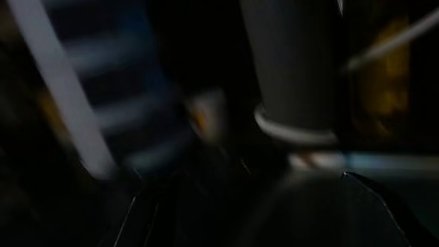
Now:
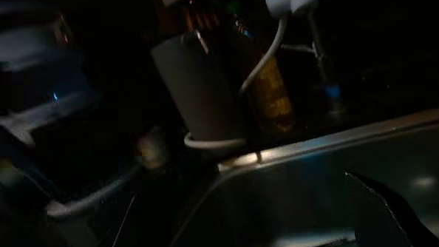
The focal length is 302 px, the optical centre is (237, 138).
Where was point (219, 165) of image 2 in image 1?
[292, 157]
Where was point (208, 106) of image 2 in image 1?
[298, 83]
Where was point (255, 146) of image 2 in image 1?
[346, 145]
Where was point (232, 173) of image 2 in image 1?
[308, 173]
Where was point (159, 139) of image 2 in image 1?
[220, 106]
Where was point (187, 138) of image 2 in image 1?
[258, 114]
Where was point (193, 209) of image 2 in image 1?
[256, 213]
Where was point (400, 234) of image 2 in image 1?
on the gripper
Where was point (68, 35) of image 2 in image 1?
out of view
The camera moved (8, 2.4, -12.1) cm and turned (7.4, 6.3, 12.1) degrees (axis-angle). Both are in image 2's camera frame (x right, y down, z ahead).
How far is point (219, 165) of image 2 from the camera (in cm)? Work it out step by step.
Match in image 1: (292, 157)
Lens distortion: small
Without the rotation = (292, 157) rotated by (-7.4, -6.3, -12.1) degrees = (266, 187)
Parallax in x = 266 - 219 = 47 px
Pixels from centre = 266 - 237 = 29 px
Depth = (focal length * move right - pixels from centre * move ahead) / parallax = (302 * 8 - 29 * (-12.1)) / 47 = (2416 - (-350.9)) / 47 = 2766.9 / 47 = 58.9 cm
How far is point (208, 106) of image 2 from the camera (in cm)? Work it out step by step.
Match in image 1: (298, 83)
Lens distortion: small
Without the rotation = (298, 83) rotated by (-7.4, -6.3, -12.1) degrees = (255, 115)
Parallax in x = 255 - 208 = 47 px
Pixels from centre = 255 - 237 = 18 px
Depth = (focal length * move right - pixels from centre * move ahead) / parallax = (302 * 8 - 18 * (-12.1)) / 47 = (2416 - (-217.8)) / 47 = 2633.8 / 47 = 56.0 cm
